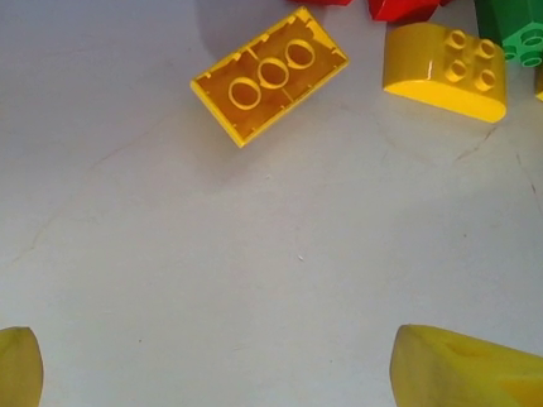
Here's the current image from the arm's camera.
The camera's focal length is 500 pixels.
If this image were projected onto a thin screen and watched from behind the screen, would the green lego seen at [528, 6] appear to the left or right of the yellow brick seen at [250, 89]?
Left
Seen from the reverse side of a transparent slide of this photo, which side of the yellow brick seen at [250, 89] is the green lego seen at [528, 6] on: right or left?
Left
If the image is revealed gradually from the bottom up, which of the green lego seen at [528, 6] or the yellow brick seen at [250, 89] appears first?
The yellow brick
